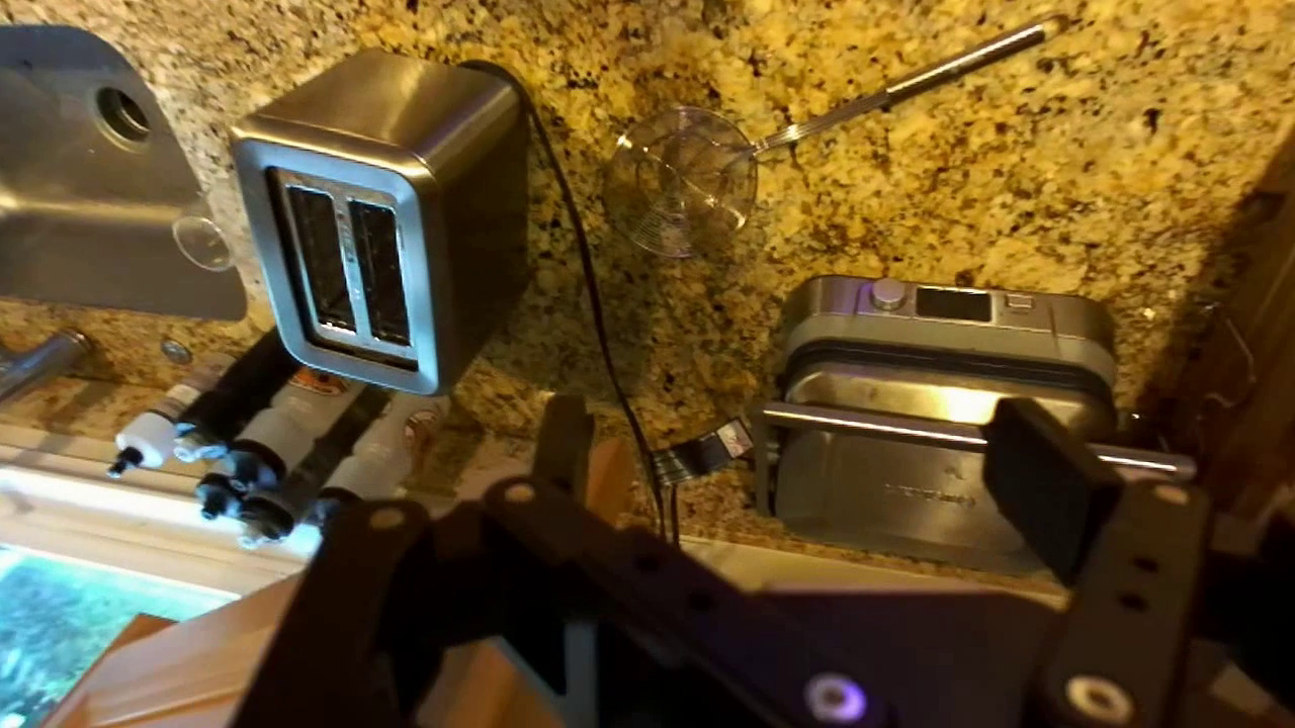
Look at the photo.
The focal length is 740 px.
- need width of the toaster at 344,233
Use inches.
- 10.1 inches
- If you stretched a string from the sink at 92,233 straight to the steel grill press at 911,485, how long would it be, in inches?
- 48.9 inches
